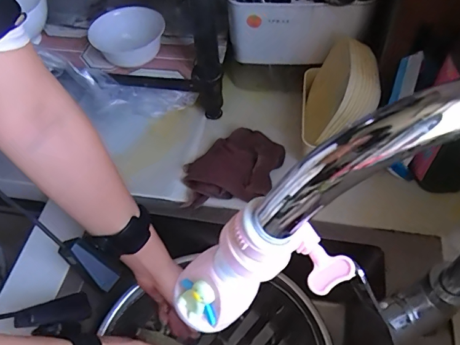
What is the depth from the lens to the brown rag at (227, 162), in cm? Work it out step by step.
Opposite edges: (185, 165), (282, 164)
Physical size parallel to the image plane: about 13.4 cm
Size in pixels = sqrt((282 - 185)^2 + (165 - 164)^2) = 97 px
Focal length: about 410 px
Depth = focal length * physical size / size in pixels = 410 * 13.4 / 97 = 56.6 cm
